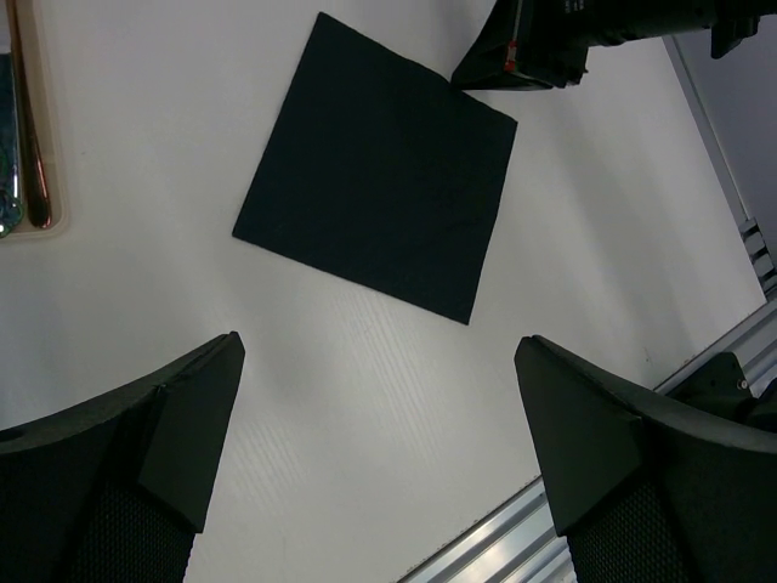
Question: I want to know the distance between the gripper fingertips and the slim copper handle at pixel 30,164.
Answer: 10.6 in

